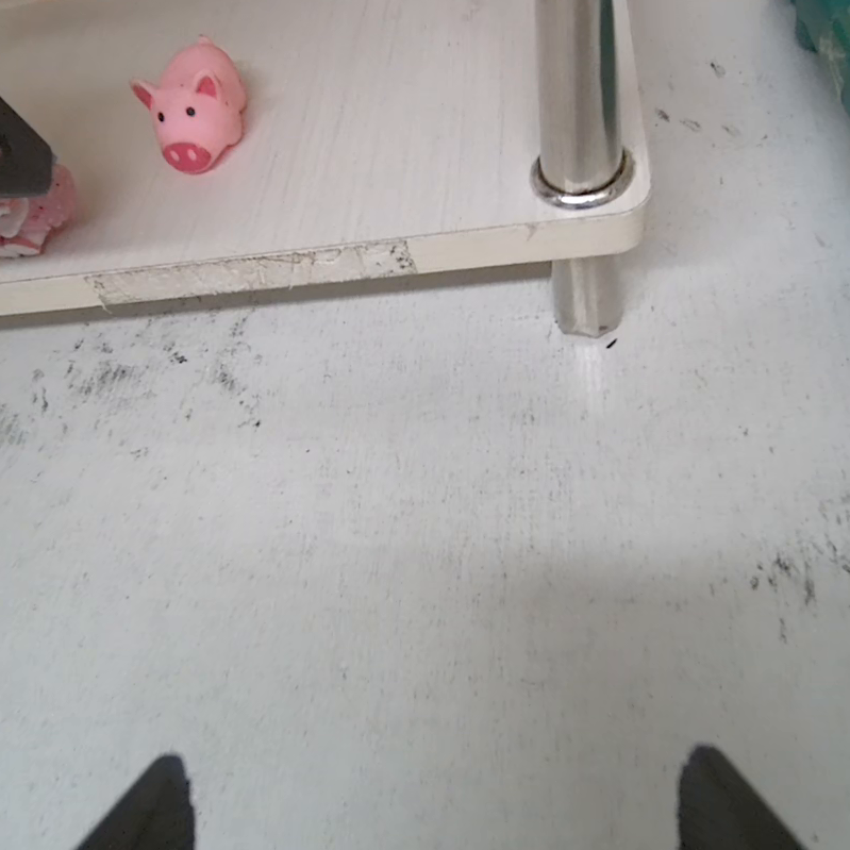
Which edge of the photo, left or right, is the rounded pink toy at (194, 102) nearer to?
A) left
B) right
A
If I pad the canvas so the rounded pink toy ends up centred, which side needs the extra padding, left or right?
A) right
B) left
B
